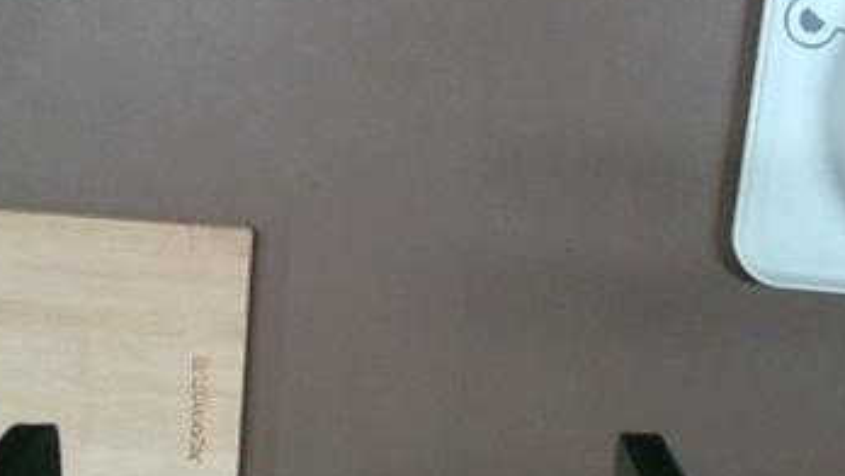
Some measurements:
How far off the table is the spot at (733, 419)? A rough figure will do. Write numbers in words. zero centimetres
